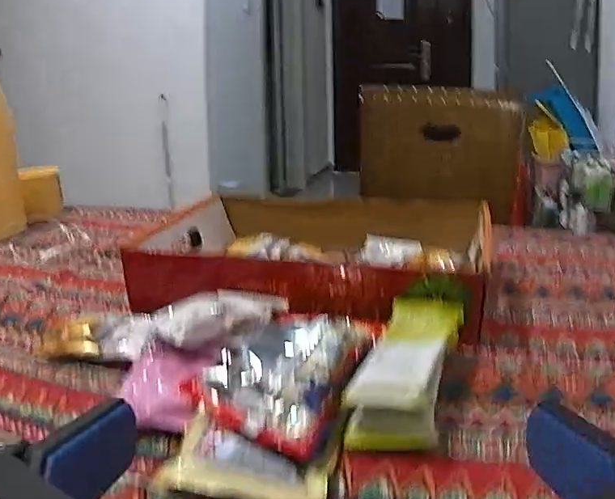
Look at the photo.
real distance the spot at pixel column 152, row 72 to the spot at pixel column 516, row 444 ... 3.10 m
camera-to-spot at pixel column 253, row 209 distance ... 0.75 m
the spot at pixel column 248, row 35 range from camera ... 3.52 m
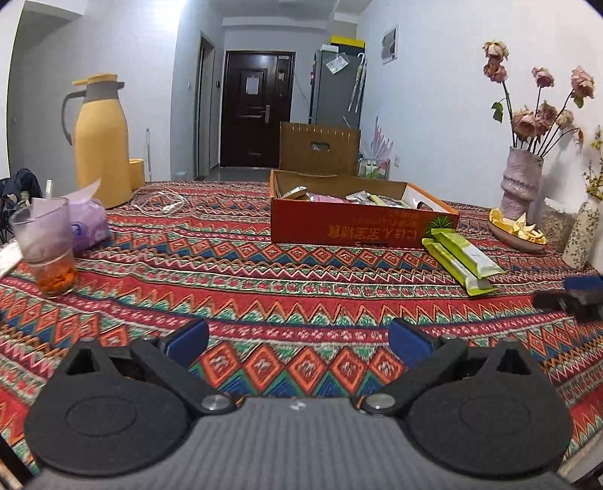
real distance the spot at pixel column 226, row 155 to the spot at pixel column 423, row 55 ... 3.93 m
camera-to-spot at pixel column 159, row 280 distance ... 0.31 m
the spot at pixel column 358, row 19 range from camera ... 2.76 m
